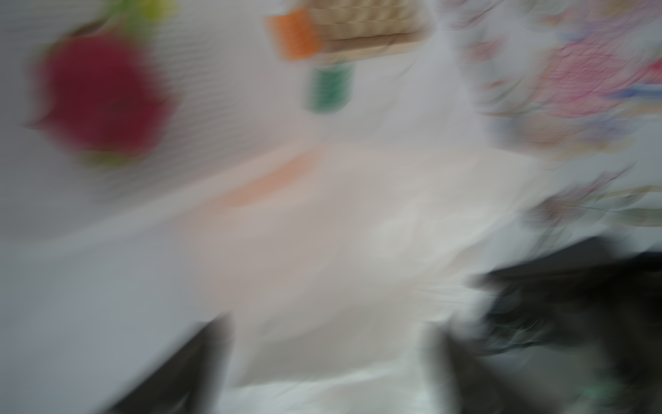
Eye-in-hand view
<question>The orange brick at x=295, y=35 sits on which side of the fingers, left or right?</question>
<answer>Left.</answer>
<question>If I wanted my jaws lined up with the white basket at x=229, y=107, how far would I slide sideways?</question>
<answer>Left 12.8 cm.</answer>
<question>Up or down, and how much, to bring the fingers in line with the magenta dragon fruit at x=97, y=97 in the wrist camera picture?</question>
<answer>Up 7.4 cm.</answer>
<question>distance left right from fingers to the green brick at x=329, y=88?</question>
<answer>Right 0.8 cm.</answer>
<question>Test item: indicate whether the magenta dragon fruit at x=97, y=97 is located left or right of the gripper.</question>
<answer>Left.</answer>
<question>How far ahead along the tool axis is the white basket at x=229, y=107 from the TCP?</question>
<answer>Approx. 27.2 cm.</answer>
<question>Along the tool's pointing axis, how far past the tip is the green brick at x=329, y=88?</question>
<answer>Approx. 34.3 cm.</answer>
